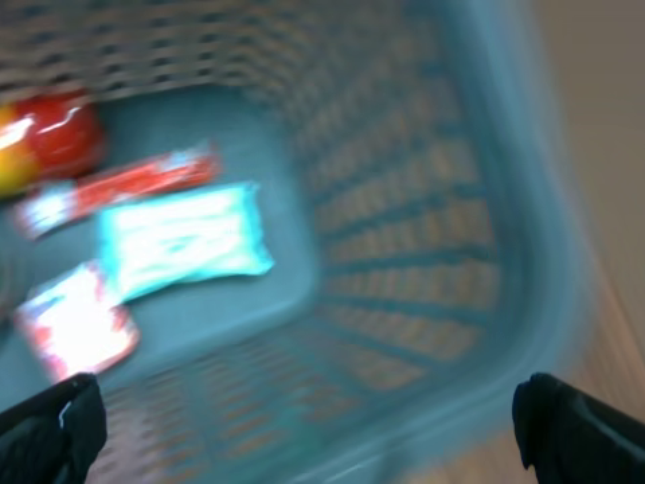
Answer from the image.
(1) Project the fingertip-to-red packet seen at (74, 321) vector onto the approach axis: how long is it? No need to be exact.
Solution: 200 mm
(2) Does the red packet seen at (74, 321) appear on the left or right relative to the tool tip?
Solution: left
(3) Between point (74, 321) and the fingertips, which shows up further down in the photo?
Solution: the fingertips
